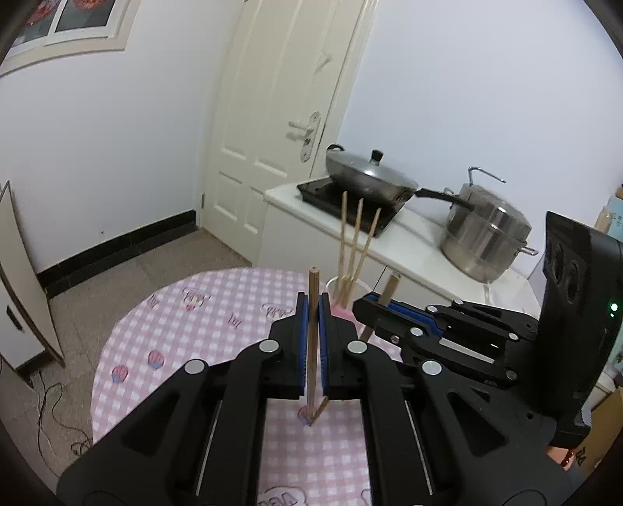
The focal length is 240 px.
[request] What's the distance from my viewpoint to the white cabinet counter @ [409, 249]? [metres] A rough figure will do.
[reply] It's roughly 0.63 metres from the lens.
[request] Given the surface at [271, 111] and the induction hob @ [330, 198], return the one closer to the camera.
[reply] The induction hob @ [330, 198] sits closer.
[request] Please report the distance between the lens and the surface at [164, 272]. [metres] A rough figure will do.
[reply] Somewhere near 1.26 metres.
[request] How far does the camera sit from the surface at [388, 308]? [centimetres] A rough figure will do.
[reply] Around 14 centimetres.
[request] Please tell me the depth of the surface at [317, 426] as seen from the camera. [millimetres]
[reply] Roughly 253 millimetres.
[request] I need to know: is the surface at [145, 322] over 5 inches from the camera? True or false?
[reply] True.
